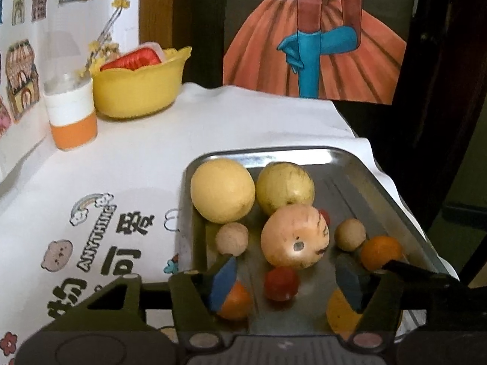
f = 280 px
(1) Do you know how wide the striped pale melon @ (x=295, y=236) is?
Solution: 0.049 m
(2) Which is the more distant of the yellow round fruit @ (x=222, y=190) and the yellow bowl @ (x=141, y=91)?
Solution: The yellow bowl
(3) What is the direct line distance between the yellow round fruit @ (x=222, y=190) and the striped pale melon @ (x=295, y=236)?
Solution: 0.072 m
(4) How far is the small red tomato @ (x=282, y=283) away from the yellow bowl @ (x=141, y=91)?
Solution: 0.366 m
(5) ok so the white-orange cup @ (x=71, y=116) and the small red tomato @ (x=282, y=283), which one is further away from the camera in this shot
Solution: The white-orange cup
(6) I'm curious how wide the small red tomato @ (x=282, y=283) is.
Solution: 0.024 m
